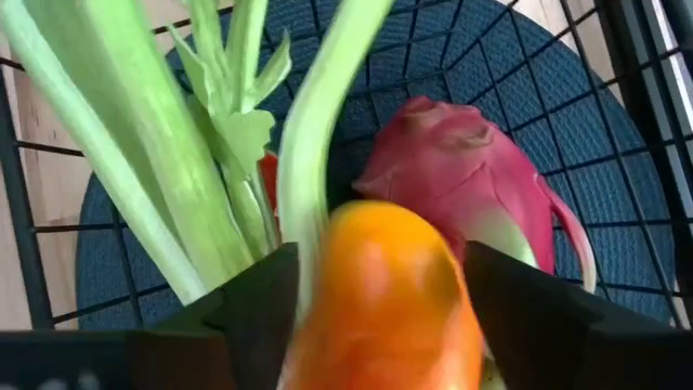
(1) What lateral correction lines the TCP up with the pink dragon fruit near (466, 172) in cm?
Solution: 3.5 cm to the right
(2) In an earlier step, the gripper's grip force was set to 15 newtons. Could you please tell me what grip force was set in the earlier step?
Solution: 15 newtons
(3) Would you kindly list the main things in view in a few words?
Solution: Green stalks, dragon fruit, orange-red fruit, wire basket, blue mat, gripper
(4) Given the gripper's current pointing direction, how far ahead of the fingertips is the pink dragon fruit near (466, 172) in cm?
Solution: 3.9 cm
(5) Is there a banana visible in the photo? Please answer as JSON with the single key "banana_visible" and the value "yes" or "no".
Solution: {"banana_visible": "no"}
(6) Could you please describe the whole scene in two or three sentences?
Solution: A dark gripper is at the bottom of the view with a shiny orange-red fruit or vegetable between its jaws, above a black wire basket. Pale green celery-like stalks and a pink dragon fruit are also in view. A round, dark blue textured mat lies beneath on a light wooden surface.
